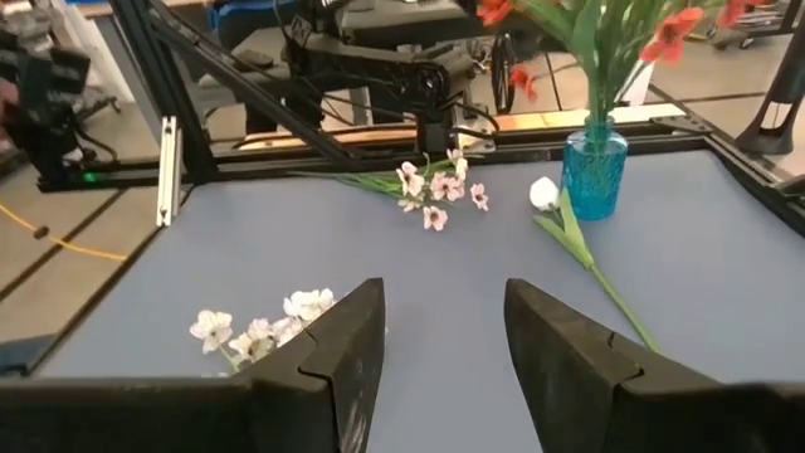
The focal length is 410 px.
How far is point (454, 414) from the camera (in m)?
0.29
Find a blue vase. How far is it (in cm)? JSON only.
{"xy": [596, 146], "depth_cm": 42.3}
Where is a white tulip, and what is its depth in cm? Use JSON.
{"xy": [544, 194], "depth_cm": 46.9}
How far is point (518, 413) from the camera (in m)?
0.29
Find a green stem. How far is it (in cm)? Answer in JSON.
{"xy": [619, 301], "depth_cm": 35.6}
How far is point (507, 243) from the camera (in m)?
0.44
